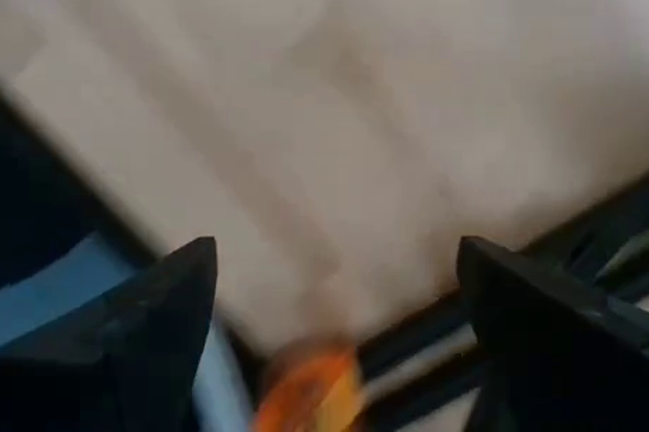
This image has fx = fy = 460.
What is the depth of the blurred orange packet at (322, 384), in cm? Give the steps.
Real span ≈ 7.3 cm
Edge pixels: (264, 384), (362, 384)
Span in the image = 362 − 264 = 98 px
Distance from the camera = focal length × real span ÷ span in the image = 460 × 7.3 ÷ 98 = 34.3 cm
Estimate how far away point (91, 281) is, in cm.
32.9
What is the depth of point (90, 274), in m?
0.33
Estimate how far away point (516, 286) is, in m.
0.09
